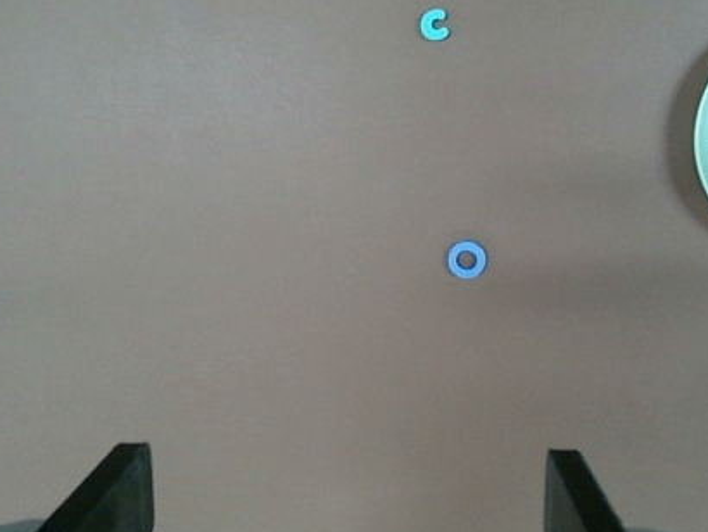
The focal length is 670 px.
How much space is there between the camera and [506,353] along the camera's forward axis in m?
0.606

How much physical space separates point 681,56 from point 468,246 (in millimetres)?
241

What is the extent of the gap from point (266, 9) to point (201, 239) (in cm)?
20.8

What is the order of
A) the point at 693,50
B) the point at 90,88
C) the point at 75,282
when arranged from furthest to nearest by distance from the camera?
the point at 75,282, the point at 90,88, the point at 693,50

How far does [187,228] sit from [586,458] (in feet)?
1.386

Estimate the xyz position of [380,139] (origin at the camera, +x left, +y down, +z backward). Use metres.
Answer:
(-0.023, -0.110, -0.574)

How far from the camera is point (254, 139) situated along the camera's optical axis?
58.3cm

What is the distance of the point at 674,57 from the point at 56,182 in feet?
1.797

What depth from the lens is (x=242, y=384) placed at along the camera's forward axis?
0.632 meters

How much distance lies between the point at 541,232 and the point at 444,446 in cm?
21.9

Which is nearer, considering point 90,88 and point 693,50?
point 693,50

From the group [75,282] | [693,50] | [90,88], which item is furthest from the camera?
[75,282]

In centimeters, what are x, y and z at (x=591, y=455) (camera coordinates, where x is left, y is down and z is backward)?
(-22.1, 17.6, -62.0)

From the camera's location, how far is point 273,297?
24.10 inches

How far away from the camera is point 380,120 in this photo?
57.0 centimetres

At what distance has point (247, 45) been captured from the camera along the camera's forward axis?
566 mm

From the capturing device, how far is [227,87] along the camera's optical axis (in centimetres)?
57.5

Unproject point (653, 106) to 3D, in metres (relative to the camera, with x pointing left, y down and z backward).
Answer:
(-0.255, -0.136, -0.549)

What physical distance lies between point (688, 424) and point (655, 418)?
31 mm

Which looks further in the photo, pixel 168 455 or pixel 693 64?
pixel 168 455

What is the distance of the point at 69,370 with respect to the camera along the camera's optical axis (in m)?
0.643

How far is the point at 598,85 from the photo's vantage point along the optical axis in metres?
0.549

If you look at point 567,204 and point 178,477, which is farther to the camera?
point 178,477
